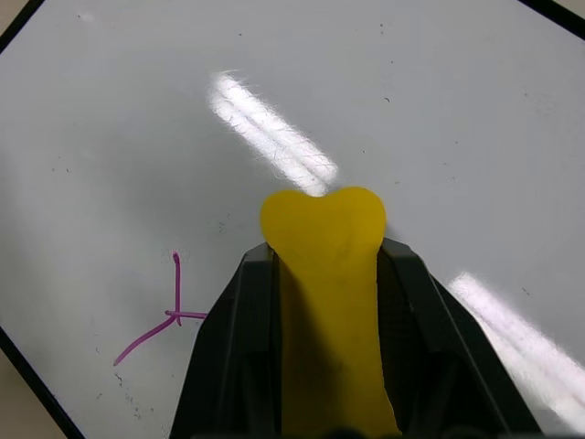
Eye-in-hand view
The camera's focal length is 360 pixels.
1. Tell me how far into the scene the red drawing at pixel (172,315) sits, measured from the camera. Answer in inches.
That's 4.9 inches.
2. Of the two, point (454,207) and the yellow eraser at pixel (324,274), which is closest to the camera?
That would be the yellow eraser at pixel (324,274).
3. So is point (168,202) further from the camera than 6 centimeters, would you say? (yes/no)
yes
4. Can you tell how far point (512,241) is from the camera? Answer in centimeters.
Maybe 10.5 centimeters.
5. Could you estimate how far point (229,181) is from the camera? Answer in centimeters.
It's roughly 12.3 centimeters from the lens.
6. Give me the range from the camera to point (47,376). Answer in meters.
About 0.127 meters from the camera.
